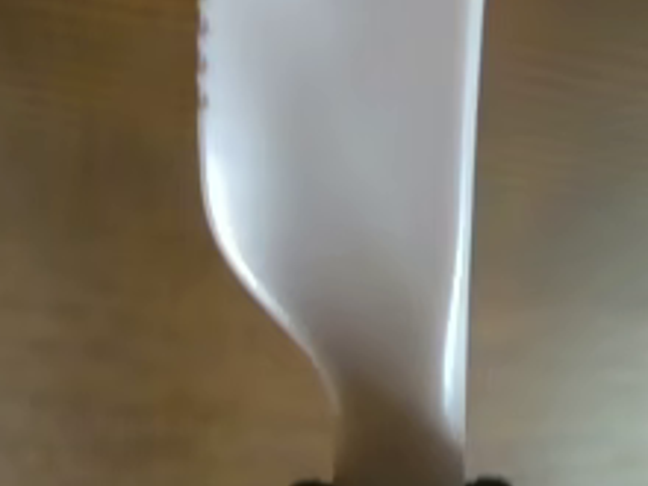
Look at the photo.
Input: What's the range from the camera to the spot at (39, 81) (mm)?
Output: Roughly 127 millimeters.
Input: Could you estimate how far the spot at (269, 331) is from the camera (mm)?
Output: 146 millimeters from the camera.
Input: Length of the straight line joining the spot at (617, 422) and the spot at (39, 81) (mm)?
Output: About 107 millimeters, straight-line.
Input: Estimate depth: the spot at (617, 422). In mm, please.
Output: 161 millimeters, roughly.
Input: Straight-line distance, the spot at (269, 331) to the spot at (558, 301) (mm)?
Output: They're about 45 millimeters apart.
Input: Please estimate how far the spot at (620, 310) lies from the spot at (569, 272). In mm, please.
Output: approx 12 millimeters
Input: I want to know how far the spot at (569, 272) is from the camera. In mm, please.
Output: Roughly 148 millimeters.
